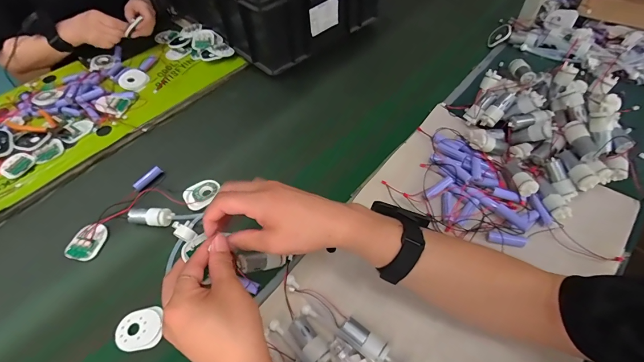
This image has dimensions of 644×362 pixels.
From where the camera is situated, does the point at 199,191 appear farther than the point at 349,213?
Yes

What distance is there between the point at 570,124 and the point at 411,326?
15.18 inches

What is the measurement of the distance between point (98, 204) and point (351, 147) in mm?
461

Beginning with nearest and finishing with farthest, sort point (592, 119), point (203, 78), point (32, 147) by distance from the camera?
point (592, 119) → point (32, 147) → point (203, 78)

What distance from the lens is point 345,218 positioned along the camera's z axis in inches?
13.15

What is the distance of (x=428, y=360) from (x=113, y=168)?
0.598 meters

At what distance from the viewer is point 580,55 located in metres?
0.665

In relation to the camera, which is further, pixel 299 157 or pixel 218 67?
pixel 218 67

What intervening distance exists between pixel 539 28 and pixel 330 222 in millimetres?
722

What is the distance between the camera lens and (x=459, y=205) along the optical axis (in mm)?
499

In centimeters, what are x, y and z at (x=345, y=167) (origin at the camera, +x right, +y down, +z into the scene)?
(4.5, -2.6, 63.1)

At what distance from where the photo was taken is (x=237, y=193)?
324mm

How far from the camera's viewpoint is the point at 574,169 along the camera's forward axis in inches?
18.81

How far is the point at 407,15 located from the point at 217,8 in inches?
21.69

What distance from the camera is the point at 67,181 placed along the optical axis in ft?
1.882

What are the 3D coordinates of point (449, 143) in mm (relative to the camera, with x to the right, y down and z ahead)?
(214, -64, 548)

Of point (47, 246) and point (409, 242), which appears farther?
point (47, 246)

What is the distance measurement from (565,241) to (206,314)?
473mm

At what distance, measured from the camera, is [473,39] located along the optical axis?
928 mm

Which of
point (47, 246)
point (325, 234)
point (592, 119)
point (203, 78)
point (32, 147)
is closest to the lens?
point (325, 234)

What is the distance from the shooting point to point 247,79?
69.1cm

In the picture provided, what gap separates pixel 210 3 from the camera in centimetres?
74.8

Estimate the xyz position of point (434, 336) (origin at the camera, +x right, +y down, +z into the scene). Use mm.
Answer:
(137, 189, 397)
